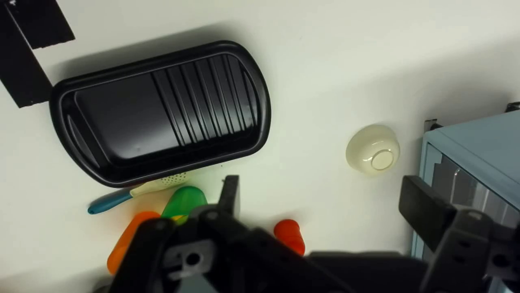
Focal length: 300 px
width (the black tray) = 0.152 m
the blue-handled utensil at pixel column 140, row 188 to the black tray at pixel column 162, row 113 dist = 0.120 m
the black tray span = 0.258 m
